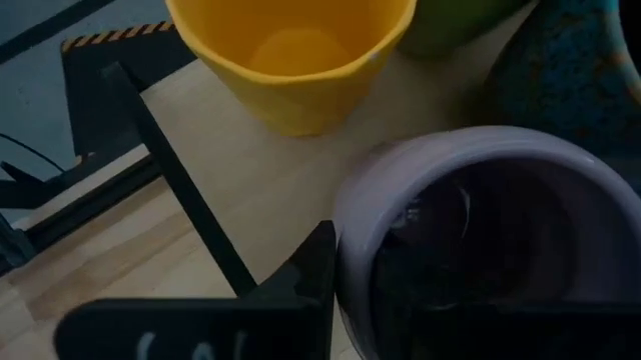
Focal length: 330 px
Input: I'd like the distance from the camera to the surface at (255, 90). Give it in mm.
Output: 110mm
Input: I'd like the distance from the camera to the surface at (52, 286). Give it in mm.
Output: 322mm
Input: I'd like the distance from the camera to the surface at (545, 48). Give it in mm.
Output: 116mm
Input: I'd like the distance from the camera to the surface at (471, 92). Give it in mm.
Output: 202mm
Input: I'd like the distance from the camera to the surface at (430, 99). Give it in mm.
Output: 201mm
